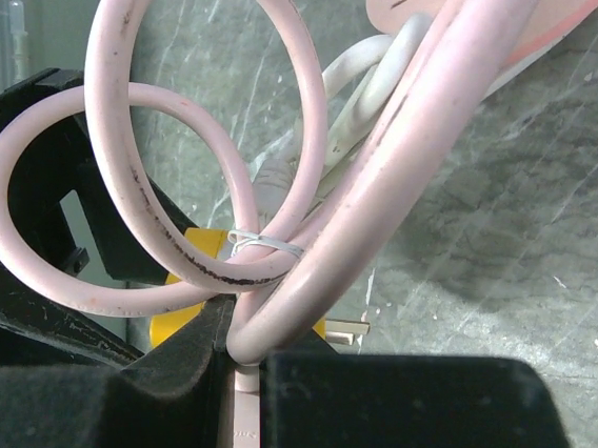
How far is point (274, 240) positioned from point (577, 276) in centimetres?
14.7

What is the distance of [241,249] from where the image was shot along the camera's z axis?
0.395 feet

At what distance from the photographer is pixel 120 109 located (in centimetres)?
8.4

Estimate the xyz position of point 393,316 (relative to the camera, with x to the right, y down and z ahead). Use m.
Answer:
(0.054, 0.053, 0.265)

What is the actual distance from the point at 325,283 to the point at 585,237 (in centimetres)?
16.7

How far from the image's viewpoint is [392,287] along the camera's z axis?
263mm

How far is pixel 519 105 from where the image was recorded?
21.0 cm

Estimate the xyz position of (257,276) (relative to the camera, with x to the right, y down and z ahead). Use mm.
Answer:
(-10, 13, 111)

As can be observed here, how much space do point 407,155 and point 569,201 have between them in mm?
166

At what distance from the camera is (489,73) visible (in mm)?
64

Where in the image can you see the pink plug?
(244,402)

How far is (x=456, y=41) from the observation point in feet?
0.208

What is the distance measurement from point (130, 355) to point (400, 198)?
120 mm

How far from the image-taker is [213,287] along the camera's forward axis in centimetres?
10.4

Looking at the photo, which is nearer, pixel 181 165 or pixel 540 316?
pixel 540 316

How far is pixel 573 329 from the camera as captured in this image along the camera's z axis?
20.0cm

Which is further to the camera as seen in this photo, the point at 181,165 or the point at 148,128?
the point at 148,128
